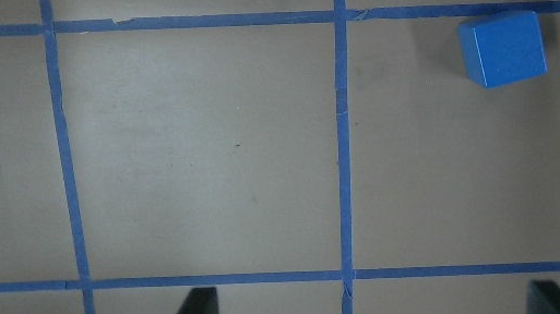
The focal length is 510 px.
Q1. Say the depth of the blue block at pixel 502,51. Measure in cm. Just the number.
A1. 38

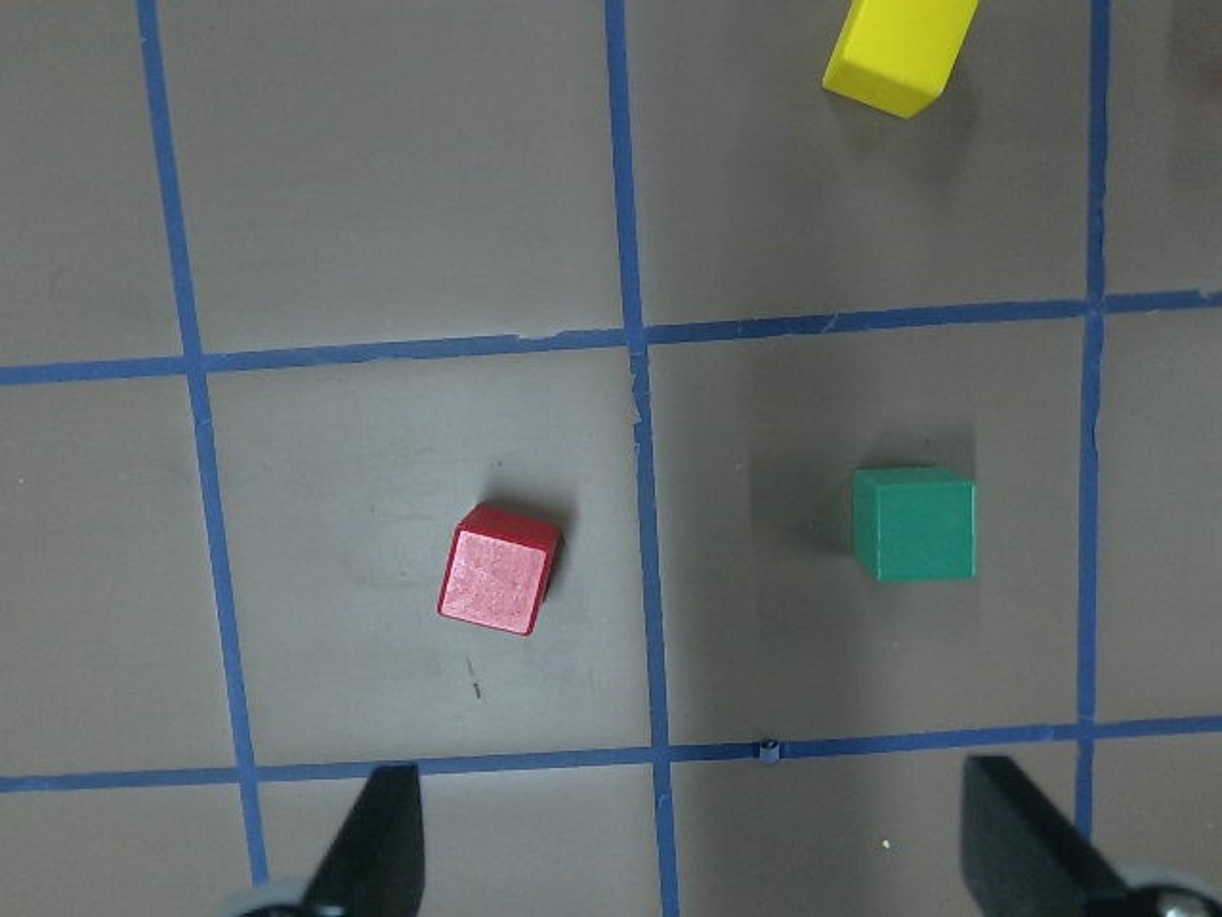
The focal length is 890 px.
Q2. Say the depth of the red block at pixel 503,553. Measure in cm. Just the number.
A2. 44

